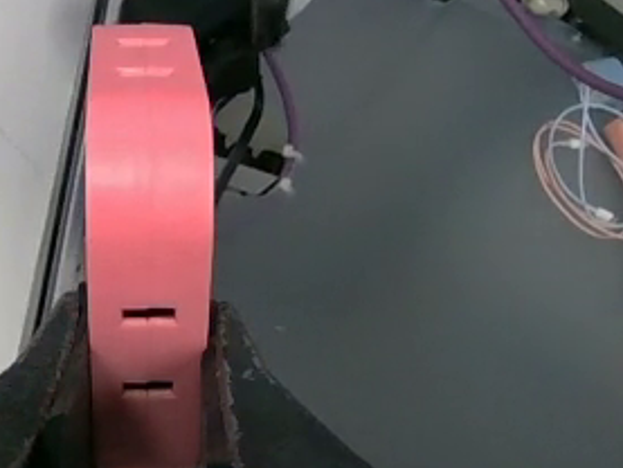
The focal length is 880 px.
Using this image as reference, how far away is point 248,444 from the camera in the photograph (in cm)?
8.7

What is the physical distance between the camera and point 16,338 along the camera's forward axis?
470 mm

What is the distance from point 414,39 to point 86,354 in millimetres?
707

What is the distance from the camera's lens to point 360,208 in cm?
65.1

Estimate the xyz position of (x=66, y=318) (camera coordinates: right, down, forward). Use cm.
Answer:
(-3.6, 1.2, 12.7)

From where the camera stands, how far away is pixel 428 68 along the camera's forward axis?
77.5cm

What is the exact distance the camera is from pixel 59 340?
0.381ft

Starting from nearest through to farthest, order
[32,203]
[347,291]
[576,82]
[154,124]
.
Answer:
[154,124] < [32,203] < [347,291] < [576,82]

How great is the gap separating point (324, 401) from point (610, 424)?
9.63 inches

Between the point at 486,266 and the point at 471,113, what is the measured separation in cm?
15.2

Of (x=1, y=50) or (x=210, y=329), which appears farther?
(x=1, y=50)

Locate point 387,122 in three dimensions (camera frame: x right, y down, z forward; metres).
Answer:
(0.059, -0.089, 0.714)

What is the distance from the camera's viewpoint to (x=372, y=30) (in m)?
0.762

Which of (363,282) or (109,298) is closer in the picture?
(109,298)

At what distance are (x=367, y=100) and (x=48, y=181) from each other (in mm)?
287

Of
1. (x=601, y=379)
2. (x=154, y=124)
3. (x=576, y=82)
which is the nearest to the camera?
(x=154, y=124)

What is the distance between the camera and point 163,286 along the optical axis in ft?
0.370

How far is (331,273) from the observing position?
0.607 metres

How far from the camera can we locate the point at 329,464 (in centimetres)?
8.3

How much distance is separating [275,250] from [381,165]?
135 millimetres

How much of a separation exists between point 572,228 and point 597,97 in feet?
0.548

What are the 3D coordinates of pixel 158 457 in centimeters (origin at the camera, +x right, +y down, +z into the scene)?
(-2.2, 3.2, 12.4)
